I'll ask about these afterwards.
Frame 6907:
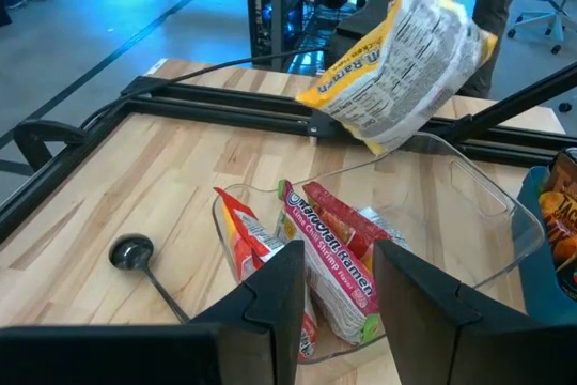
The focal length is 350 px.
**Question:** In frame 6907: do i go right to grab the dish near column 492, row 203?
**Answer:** Yes.

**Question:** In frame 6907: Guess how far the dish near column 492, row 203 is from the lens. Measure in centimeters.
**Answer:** Approximately 45.4 centimetres.

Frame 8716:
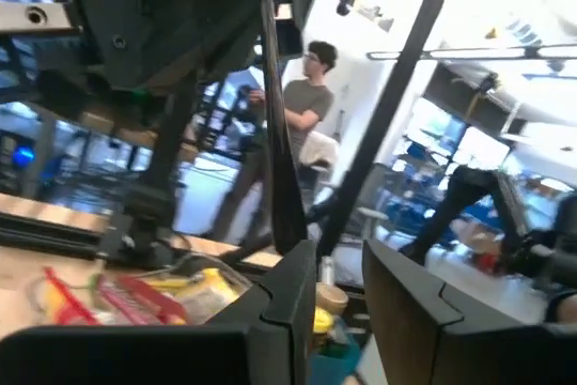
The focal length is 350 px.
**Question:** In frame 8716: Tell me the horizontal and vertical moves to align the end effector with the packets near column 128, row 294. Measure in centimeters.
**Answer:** Left by 20.7 centimetres, down by 16.9 centimetres.

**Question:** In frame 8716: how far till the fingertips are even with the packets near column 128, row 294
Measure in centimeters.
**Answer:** Approximately 21.2 centimetres.

